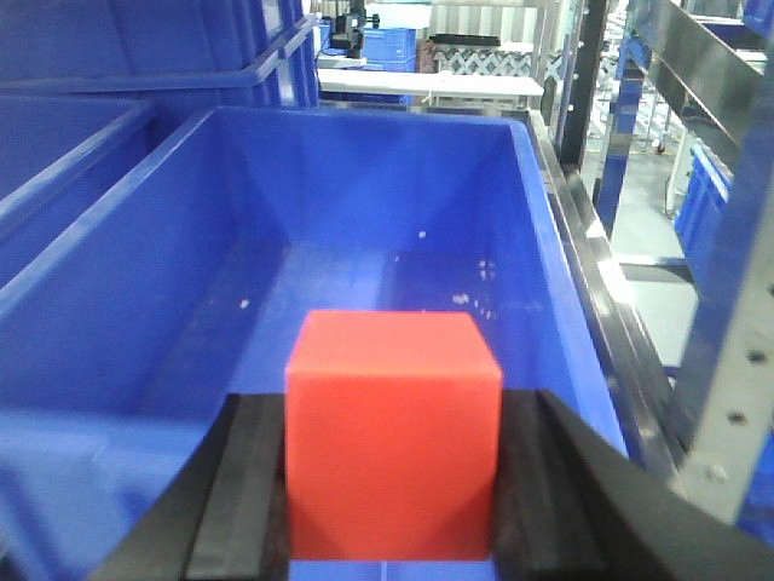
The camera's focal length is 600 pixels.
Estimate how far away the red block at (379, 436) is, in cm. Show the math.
Physical span ≈ 3.4 cm
Opposite edges: (286, 436), (498, 436)
Span in pixels = 498 - 286 = 212 px
Distance = focal length × physical span / span in pixels = 600 × 3.4 / 212 = 9.6 cm
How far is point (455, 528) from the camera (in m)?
0.103
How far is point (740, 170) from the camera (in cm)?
37.2
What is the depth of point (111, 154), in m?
0.624
